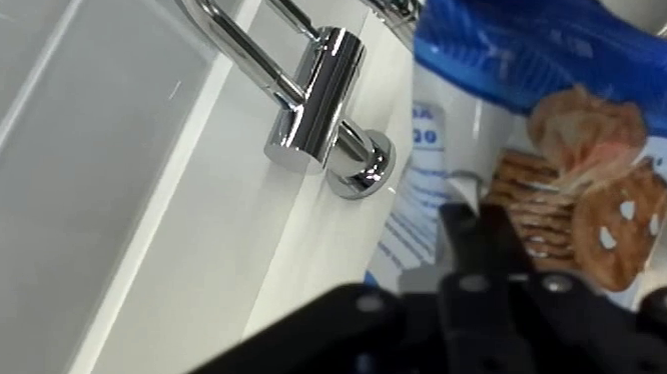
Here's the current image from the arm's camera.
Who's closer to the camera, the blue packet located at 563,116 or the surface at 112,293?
The blue packet located at 563,116.
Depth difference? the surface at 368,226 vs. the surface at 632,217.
About 32.7 cm.
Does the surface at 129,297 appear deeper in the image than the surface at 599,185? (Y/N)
Y.
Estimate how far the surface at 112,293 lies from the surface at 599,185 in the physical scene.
About 34.6 cm.
